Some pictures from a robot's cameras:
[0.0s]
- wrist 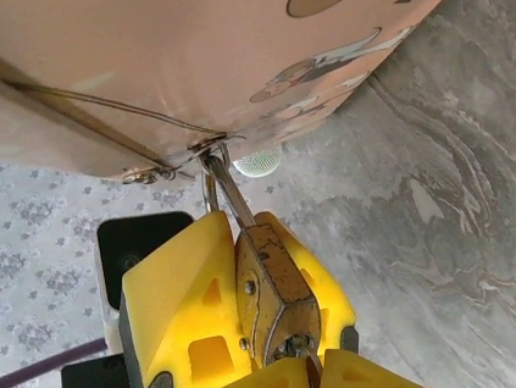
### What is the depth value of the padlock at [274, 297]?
I'd estimate 9.5 cm.

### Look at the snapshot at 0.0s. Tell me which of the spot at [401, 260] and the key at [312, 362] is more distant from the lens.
the spot at [401, 260]

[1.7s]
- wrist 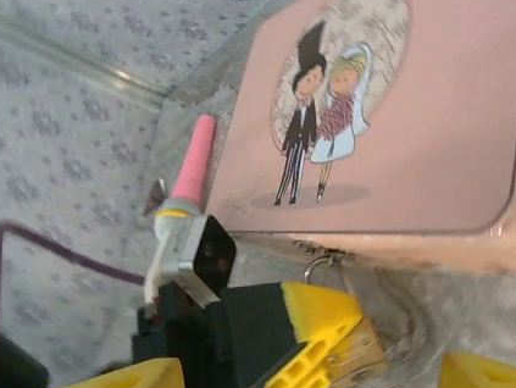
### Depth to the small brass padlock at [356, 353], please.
It's about 22.0 cm away.

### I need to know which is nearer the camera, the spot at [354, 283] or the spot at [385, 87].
That would be the spot at [385, 87].

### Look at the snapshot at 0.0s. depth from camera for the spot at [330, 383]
Maybe 7.6 cm.

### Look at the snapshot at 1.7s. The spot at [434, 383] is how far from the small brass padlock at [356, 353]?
~6.2 cm

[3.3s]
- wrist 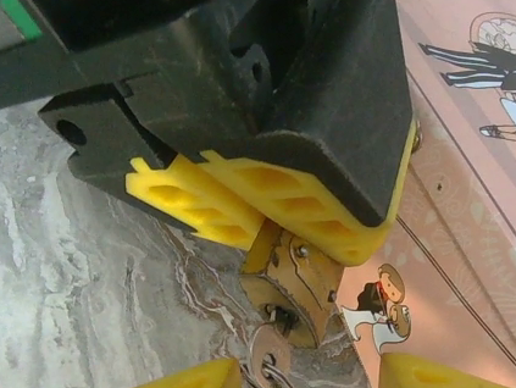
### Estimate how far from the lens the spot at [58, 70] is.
That's 7.3 cm.

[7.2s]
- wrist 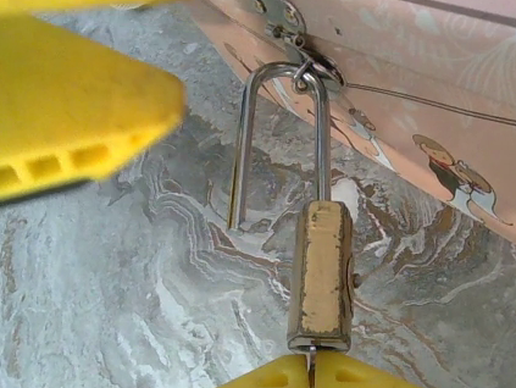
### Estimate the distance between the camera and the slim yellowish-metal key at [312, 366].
Around 8.4 cm.

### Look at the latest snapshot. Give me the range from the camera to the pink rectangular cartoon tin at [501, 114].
I'd estimate 8.2 cm.

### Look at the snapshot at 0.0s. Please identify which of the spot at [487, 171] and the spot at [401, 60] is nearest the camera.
The spot at [487, 171], I think.

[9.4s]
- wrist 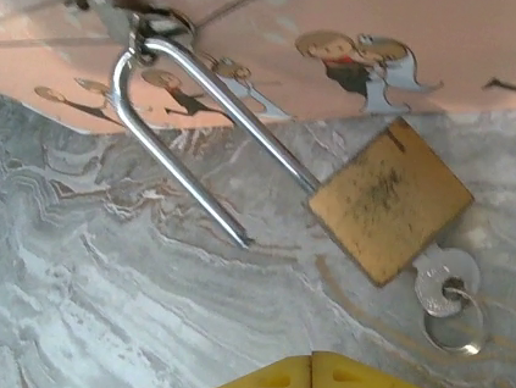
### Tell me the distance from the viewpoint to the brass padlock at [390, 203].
I'd estimate 9.8 cm.

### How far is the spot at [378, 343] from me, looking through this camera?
About 11.2 cm.

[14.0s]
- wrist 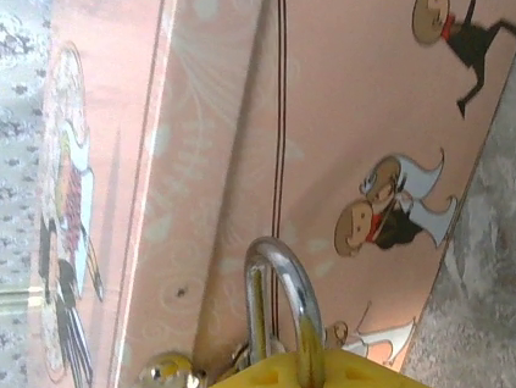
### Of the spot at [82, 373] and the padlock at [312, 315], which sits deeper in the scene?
I'd go with the spot at [82, 373].

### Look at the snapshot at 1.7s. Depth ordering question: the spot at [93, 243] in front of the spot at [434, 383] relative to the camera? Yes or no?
No

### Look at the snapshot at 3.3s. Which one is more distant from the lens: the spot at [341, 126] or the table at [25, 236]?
Farther: the table at [25, 236]

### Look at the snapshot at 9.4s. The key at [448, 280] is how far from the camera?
10.8 cm.

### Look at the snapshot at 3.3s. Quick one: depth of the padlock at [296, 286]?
Its depth is about 10.8 cm.

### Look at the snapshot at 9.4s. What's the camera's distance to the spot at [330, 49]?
Somewhere near 10.6 cm.

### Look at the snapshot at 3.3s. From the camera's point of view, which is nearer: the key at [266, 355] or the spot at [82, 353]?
It looks like the key at [266, 355] is nearer.

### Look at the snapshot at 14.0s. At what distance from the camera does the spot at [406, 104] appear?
I'd estimate 9.9 cm.

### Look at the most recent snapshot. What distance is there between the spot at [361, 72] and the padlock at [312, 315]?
Approximately 4.7 cm.

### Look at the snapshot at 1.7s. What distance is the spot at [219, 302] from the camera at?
Approximately 24.8 cm.

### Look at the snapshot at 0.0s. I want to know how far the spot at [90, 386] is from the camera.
Roughly 16.2 cm.

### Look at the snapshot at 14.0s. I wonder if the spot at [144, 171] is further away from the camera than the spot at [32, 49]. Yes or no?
No

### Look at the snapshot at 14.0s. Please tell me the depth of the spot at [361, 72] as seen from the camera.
About 9.1 cm from the camera.

